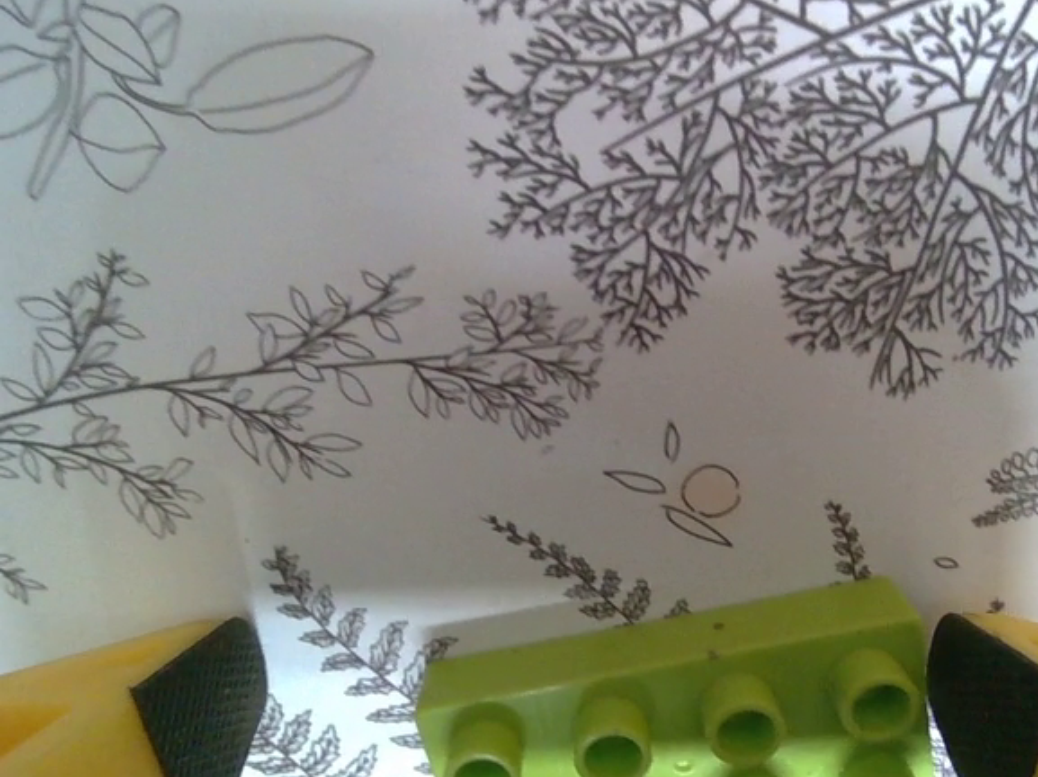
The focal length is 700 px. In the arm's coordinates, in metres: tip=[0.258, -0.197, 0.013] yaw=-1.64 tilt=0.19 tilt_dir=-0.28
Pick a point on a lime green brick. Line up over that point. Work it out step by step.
Lime green brick: at (774, 711)
Where the gripper would land: (595, 649)
Gap right in the picture ≈ 0.021 m
Gap up in the picture ≈ -0.003 m
Picture right, in the arm's axes = (cos(yaw), sin(yaw)) = (cos(-1.64), sin(-1.64)) = (-0.069, -0.998)
Picture up, in the arm's axes = (-sin(yaw), cos(yaw)) = (0.998, -0.069)
Move = gap right × picture right + gap up × picture up = 0.021 × (-0.069, -0.998) + (-0.003) × (0.998, -0.069) = (-0.004, -0.021) m
Target = tip + move = (0.258, -0.197) + (-0.004, -0.021) = (0.254, -0.218) m
Length of the move = √((-0.004)² + (-0.021)²) = 0.021 m
Lined up before moving (within 0.02 m)? 0.021 ≥ 0.02, so no
